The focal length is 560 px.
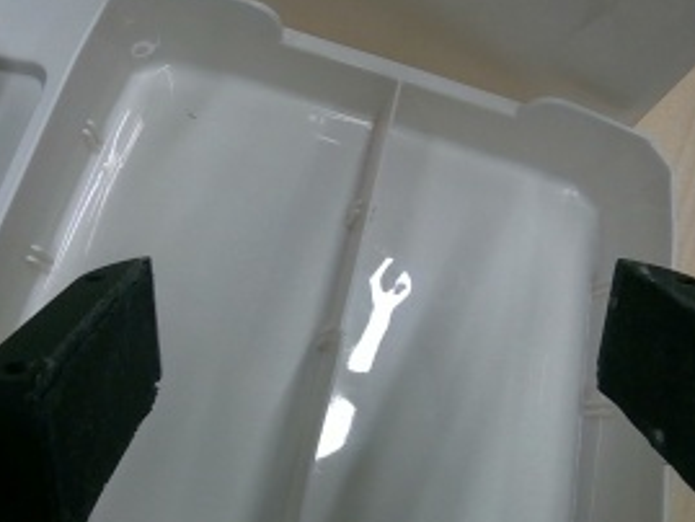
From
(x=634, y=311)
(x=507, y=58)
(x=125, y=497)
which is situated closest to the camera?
(x=634, y=311)

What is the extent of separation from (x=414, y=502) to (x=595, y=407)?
0.061 m

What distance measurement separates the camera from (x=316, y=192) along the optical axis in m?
0.179

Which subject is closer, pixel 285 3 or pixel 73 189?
pixel 73 189

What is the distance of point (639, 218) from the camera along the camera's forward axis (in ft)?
0.578

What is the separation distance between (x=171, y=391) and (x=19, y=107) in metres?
0.105

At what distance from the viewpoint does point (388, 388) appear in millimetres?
168

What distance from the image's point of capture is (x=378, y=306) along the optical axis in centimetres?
17.4

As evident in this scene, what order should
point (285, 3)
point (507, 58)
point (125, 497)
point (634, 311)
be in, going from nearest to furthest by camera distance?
point (634, 311) < point (125, 497) < point (507, 58) < point (285, 3)

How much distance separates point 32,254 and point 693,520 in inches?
7.93

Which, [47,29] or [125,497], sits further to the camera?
[47,29]

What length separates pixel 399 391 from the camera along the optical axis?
0.552 ft

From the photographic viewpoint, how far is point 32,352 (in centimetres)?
6.6

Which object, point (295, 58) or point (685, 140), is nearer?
point (295, 58)

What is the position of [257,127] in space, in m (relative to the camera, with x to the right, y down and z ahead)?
(-0.029, -0.043, 0.180)

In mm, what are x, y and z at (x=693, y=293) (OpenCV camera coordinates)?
(52, 5, 85)

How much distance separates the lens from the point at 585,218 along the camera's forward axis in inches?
7.62

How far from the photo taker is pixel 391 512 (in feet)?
0.520

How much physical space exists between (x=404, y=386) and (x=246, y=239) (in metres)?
0.065

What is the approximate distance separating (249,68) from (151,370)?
11.5cm

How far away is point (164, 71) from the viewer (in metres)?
0.179

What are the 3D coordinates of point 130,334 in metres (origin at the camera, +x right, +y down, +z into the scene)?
(-0.033, 0.011, 0.085)

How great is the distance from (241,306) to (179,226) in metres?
0.031
